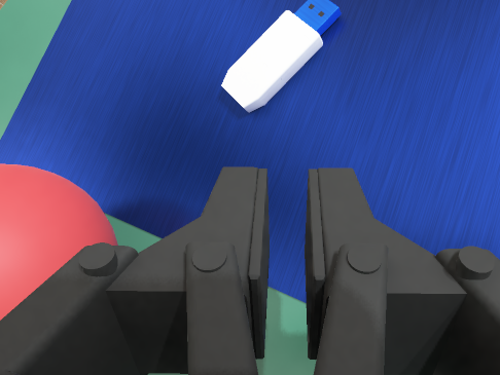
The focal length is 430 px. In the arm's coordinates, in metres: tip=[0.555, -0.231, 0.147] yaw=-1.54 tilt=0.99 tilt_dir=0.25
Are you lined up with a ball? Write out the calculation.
Ball: at (16, 237)
Spot straight below the gripper: (342, 239)
Offset right in the image ≈ -0.070 m
Offset up in the image ≈ -0.003 m
Image right, in the arm's axes = (cos(yaw), sin(yaw)) = (cos(-1.54), sin(-1.54)) = (0.031, -1.000)
Image up, in the arm's axes = (-sin(yaw), cos(yaw)) = (1.000, 0.031)
Move = offset right × image right + offset up × image up = -0.070 × (0.031, -1.000) + (-0.003) × (1.000, 0.031) = (-0.005, 0.070) m
Target = tip + move = (0.555, -0.231) + (-0.005, 0.070) = (0.550, -0.161) m
Length of the move = √((-0.005)² + 0.070²) = 0.070 m
Lined up (within 0.02 m)? 0.070 ≥ 0.02, so no
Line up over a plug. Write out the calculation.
Plug: at (280, 52)
Spot straight below the gripper: (342, 239)
Offset right in the image ≈ -0.018 m
Offset up in the image ≈ 0.065 m
Image right, in the arm's axes = (cos(yaw), sin(yaw)) = (cos(-1.54), sin(-1.54)) = (0.031, -1.000)
Image up, in the arm's axes = (-sin(yaw), cos(yaw)) = (1.000, 0.031)
Move = offset right × image right + offset up × image up = -0.018 × (0.031, -1.000) + 0.065 × (1.000, 0.031) = (0.064, 0.020) m
Target = tip + move = (0.555, -0.231) + (0.064, 0.020) = (0.619, -0.211) m
Length of the move = √(0.064² + 0.020²) = 0.067 m
Lined up already (within 0.02 m)? 0.067 ≥ 0.02, so no
